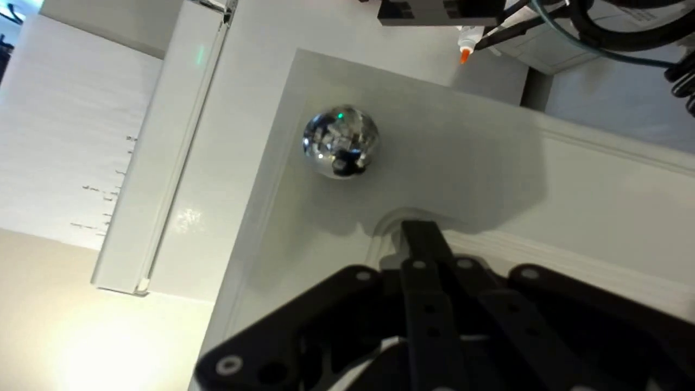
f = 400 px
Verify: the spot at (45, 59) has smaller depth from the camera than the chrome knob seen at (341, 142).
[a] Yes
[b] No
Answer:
[b] No
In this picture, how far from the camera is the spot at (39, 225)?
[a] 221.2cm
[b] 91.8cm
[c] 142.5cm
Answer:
[c] 142.5cm
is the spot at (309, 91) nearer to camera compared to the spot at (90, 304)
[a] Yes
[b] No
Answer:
[a] Yes
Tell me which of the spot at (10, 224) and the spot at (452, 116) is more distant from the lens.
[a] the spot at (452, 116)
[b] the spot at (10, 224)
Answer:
[b] the spot at (10, 224)
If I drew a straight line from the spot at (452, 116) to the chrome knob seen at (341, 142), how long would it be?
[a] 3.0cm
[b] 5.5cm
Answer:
[b] 5.5cm
